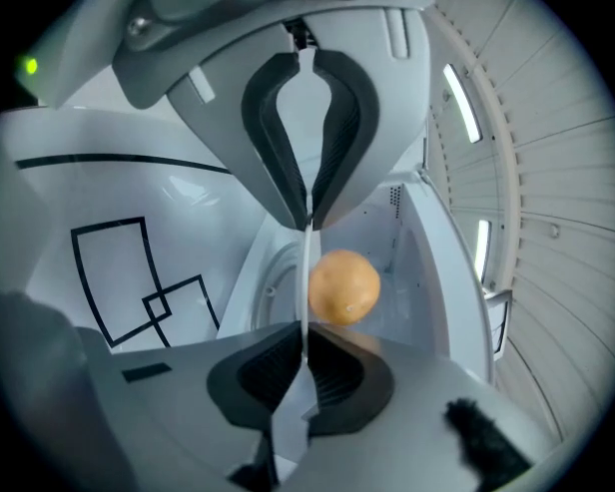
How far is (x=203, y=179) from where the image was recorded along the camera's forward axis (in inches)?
5.96

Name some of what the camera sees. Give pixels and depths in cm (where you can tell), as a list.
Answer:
- orange [345, 286]: 12.3 cm
- turntable ring [271, 282]

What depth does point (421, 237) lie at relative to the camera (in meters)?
0.125

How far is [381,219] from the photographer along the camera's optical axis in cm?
22.9

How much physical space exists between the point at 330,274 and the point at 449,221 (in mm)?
129

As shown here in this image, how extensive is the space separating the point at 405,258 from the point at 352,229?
0.362 feet

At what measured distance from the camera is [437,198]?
132 millimetres

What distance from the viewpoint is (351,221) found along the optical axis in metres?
0.259

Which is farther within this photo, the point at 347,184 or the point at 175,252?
the point at 175,252

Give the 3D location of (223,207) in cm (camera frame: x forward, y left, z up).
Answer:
(17.7, 10.9, 5.0)

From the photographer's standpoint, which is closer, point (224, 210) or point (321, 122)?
point (321, 122)

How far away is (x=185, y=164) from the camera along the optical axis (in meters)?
0.130

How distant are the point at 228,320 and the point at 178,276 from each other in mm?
69

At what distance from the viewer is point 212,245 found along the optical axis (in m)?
0.161

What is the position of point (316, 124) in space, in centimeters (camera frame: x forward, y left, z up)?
(14.9, -1.1, 14.4)

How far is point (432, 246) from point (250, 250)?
0.205 m

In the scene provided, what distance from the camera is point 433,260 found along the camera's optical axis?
0.101 meters

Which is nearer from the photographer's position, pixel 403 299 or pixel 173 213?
pixel 173 213
